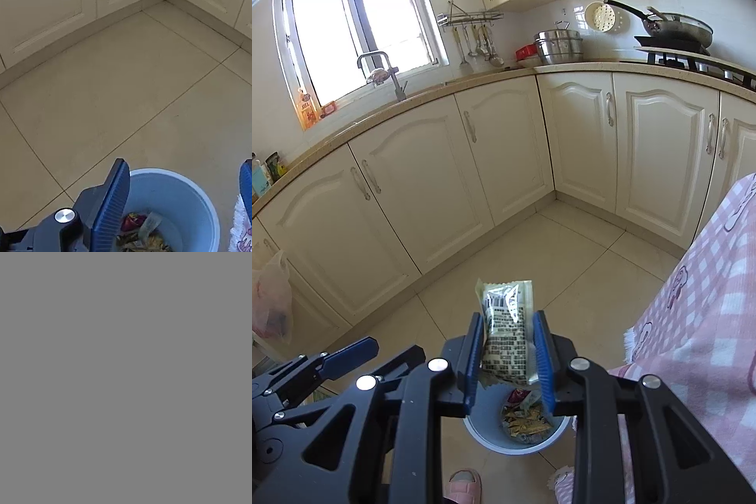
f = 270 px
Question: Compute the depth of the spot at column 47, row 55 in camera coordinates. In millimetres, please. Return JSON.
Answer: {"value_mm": 1008}

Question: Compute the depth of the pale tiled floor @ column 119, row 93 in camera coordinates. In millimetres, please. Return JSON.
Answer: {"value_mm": 949}

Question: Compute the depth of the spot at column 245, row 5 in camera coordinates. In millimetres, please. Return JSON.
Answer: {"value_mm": 937}

